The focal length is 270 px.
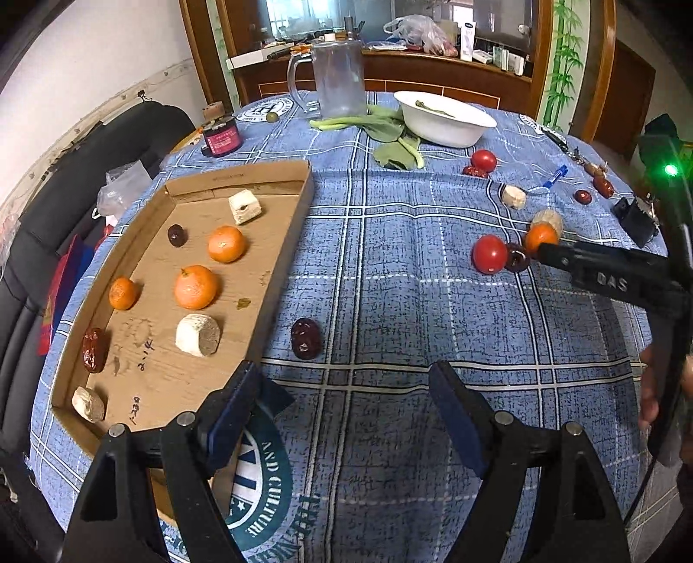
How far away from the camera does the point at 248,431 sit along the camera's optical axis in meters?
0.14

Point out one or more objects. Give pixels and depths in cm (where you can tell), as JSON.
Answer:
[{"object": "pale patterned border strip", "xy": [108, 113]}, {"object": "round table", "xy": [390, 242], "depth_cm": 21.7}, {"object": "white wall", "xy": [87, 65]}, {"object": "brown wooden door", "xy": [624, 95]}, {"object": "black leather sofa", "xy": [65, 203]}]

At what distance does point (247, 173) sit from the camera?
0.820 feet

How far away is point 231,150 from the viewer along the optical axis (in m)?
0.36

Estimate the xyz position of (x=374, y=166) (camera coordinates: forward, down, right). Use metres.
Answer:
(0.284, -0.146, 0.033)

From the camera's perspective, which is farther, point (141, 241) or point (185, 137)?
point (185, 137)

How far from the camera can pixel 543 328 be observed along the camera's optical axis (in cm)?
16.4

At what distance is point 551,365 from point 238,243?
0.870 feet

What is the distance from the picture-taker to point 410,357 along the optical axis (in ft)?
0.54

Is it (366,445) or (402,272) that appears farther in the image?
(402,272)

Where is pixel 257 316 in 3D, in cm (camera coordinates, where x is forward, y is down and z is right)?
(14.8, 1.5, -5.1)

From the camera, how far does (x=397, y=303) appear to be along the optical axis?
0.19 m

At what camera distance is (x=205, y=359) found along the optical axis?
168 millimetres

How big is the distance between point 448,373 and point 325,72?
1.387 feet

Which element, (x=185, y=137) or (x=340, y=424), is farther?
(x=185, y=137)

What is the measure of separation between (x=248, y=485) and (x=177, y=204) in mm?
330

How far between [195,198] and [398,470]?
34.7 cm

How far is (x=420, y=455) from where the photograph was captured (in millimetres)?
128
